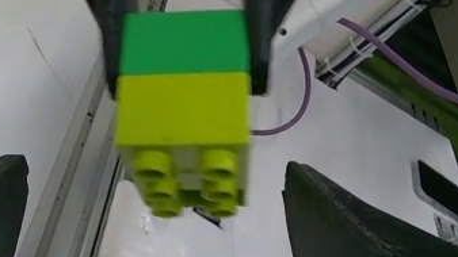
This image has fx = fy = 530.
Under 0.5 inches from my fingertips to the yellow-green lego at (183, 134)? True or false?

False

